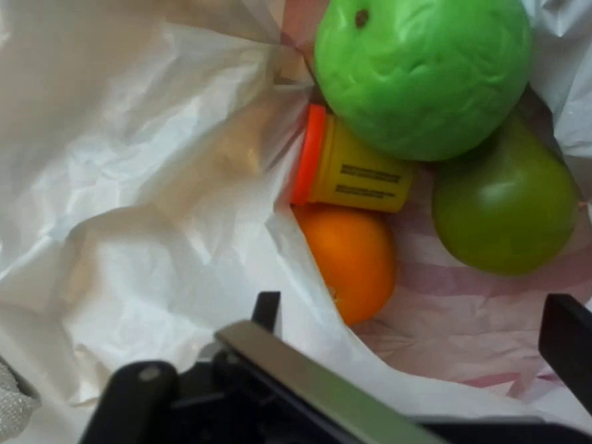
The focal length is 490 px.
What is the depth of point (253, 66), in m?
0.200
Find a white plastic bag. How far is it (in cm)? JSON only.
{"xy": [147, 233], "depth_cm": 21.1}
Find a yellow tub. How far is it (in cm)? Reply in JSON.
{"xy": [360, 172], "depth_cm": 22.7}
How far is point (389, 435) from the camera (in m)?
0.078
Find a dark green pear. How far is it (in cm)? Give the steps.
Position in the image: (506, 205)
Endpoints: (444, 247), (564, 162)
Size in pixels = √((564 - 444)² + (247 - 162)²) = 147 px
Real size ≈ 6.5 cm
Distance from the camera = focal length × real size / size in pixels = 490 × 6.5 / 147 = 21.7 cm
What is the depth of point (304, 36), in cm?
23.5
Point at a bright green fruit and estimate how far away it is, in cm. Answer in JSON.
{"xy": [426, 74], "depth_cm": 16.3}
